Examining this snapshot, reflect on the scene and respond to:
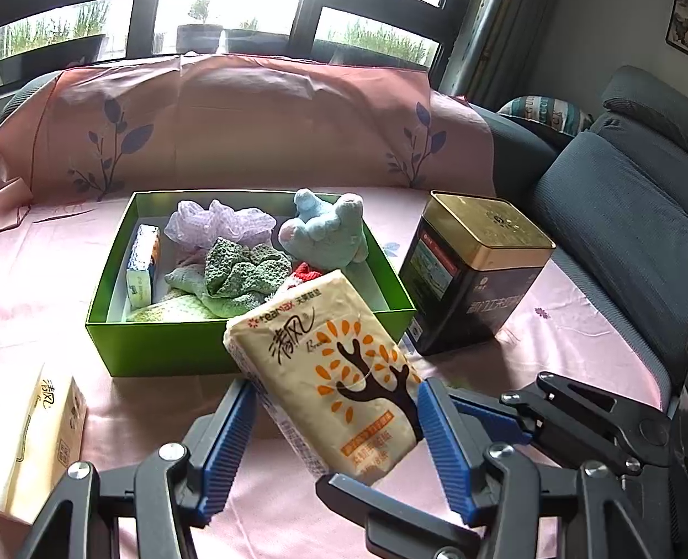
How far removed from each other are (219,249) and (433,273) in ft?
0.649

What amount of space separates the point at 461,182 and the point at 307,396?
2.454 ft

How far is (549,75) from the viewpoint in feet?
3.564

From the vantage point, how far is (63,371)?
0.219 m

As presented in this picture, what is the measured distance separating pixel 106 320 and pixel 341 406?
24.0 cm

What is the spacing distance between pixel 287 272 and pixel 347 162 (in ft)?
1.286

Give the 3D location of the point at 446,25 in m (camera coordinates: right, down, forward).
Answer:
(0.450, -1.124, 1.131)

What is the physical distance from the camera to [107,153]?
43.6 centimetres

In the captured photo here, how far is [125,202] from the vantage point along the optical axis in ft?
1.385

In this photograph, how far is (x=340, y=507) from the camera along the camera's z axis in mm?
85

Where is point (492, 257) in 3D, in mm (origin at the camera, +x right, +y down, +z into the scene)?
(125, -20, 267)

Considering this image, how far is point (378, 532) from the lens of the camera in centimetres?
7.4

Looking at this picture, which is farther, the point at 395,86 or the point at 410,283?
the point at 395,86

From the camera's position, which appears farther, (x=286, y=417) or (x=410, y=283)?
(x=410, y=283)

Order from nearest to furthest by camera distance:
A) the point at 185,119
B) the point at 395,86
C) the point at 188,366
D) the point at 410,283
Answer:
the point at 188,366, the point at 410,283, the point at 185,119, the point at 395,86

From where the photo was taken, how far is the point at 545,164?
871mm

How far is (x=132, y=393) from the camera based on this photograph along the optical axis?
232 mm

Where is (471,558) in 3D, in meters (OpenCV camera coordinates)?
(0.033, 0.071, 0.061)

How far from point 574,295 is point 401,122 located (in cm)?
49.9

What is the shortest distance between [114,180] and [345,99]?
448 millimetres

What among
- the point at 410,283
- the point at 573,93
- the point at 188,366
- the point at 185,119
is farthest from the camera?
the point at 573,93

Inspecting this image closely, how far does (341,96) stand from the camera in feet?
1.923

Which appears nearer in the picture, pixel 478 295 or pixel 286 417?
pixel 286 417
